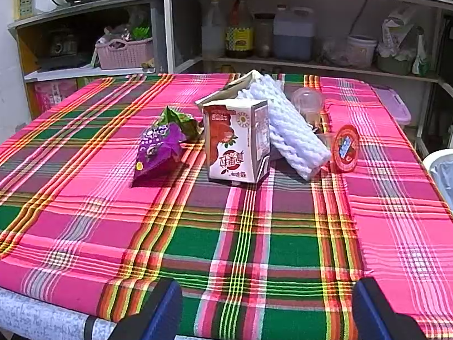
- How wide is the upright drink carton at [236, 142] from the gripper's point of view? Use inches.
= 2.4
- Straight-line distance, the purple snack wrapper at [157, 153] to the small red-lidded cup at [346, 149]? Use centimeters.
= 18.4
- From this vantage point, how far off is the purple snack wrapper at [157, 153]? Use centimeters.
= 30.4
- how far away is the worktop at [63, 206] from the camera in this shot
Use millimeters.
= 284
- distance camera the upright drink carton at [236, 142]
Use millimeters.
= 302
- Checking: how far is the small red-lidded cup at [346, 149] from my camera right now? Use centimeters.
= 33.8
